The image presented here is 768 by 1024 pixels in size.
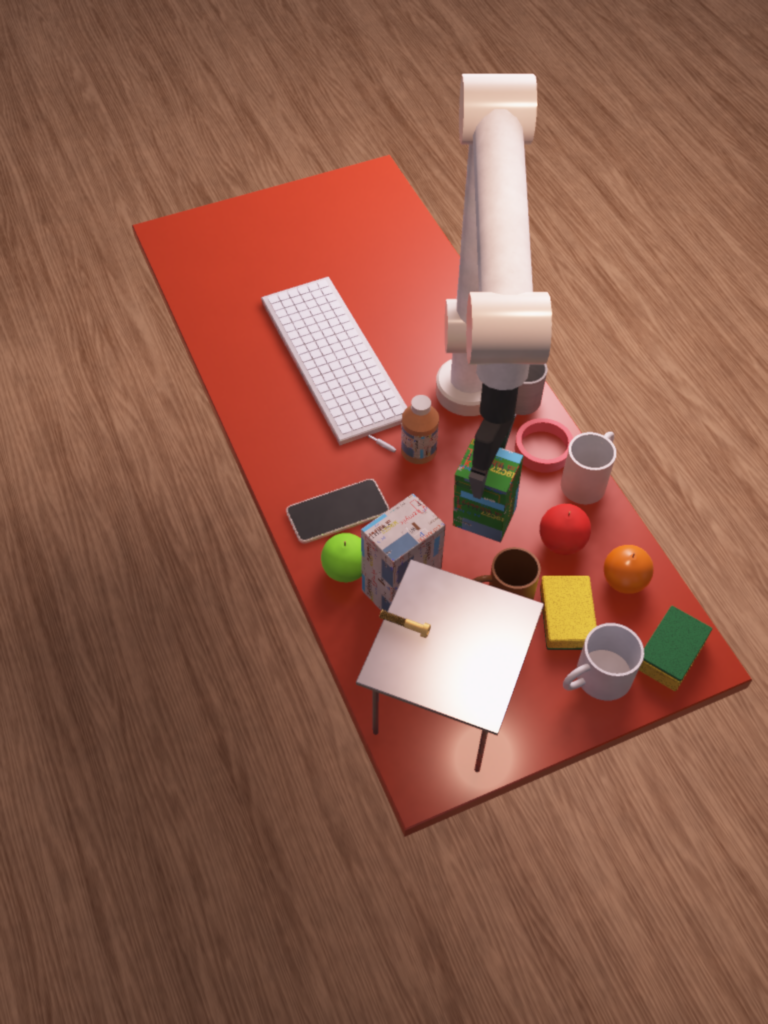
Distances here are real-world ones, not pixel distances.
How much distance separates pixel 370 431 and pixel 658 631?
1.831 feet

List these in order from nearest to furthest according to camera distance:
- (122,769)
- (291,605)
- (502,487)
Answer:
(502,487), (122,769), (291,605)

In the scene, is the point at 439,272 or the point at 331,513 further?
the point at 439,272

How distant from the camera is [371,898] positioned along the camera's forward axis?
2116mm

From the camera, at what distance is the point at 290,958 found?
205.2cm

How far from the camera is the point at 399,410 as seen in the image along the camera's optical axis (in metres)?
1.768

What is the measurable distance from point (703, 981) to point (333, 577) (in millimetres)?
1137

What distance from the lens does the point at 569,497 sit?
5.531 feet

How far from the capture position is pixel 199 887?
2.126 metres

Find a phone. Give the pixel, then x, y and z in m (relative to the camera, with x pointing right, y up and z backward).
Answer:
(337, 511), at (-0.072, 0.001, -1.663)

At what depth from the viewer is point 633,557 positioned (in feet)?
5.082

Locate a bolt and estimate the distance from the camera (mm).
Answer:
(406, 623), 1344 mm

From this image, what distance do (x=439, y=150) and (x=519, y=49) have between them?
2.075 feet

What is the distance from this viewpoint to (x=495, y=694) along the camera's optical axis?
130.5 cm

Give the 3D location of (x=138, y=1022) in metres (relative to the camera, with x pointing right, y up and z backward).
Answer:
(-0.452, -0.941, -1.987)

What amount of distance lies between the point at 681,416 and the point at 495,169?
1.651 m

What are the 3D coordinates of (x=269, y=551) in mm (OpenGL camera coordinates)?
(-273, -94, -2573)

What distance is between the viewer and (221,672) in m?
2.392

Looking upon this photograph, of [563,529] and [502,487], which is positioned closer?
[502,487]
